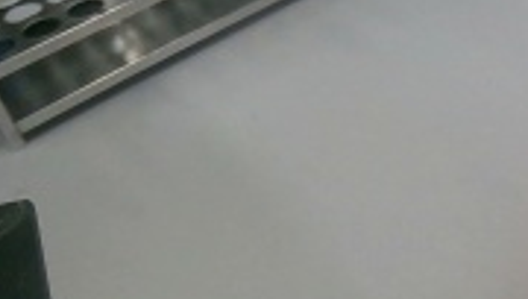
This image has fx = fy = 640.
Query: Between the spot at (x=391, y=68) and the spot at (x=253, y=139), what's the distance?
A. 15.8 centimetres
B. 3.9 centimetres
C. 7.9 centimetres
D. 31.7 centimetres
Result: C.
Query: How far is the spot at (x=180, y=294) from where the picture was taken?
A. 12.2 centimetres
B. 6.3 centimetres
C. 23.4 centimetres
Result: C.
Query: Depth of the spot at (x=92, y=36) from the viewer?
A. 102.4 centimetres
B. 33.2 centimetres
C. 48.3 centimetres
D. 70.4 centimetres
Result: B.
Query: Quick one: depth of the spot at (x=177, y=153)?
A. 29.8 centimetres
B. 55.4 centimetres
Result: A.
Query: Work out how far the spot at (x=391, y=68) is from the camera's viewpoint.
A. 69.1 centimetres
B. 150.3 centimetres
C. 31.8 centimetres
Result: C.
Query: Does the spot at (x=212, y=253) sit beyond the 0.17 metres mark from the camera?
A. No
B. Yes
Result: B.
